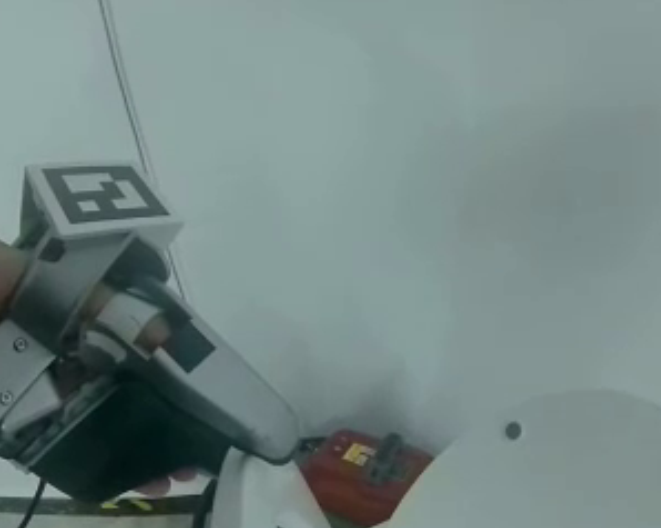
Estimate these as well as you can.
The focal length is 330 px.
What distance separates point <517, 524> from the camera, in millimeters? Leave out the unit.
223
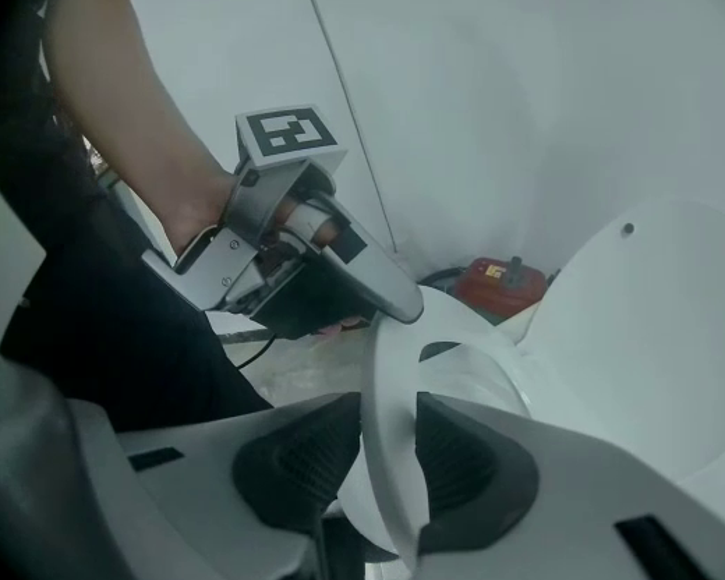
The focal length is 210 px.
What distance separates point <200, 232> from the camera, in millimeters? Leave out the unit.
124
